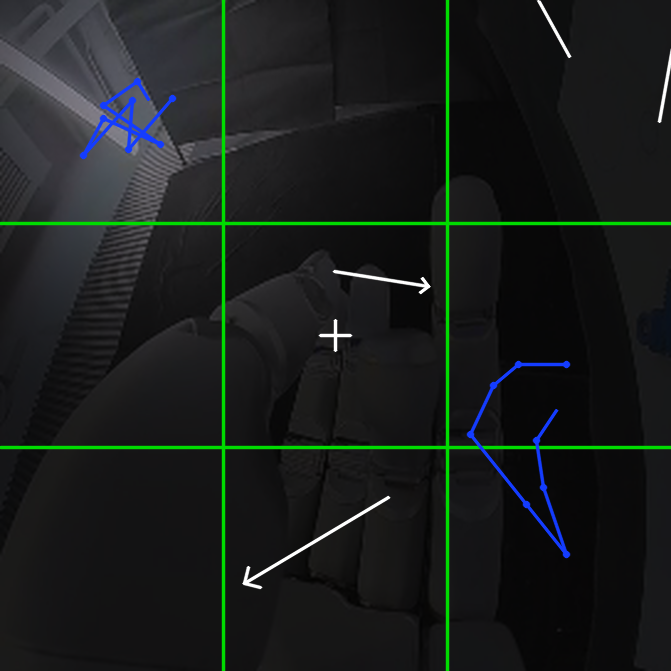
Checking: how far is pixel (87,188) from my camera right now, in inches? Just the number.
62.4
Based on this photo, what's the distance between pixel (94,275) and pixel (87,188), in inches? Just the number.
25.5
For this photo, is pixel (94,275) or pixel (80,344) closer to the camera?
pixel (80,344)
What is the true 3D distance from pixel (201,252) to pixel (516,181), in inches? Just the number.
40.8
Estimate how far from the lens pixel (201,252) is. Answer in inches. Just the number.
42.3
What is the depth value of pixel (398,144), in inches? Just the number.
43.4
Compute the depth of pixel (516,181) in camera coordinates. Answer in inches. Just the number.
37.8
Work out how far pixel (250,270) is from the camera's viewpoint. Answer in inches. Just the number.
39.0
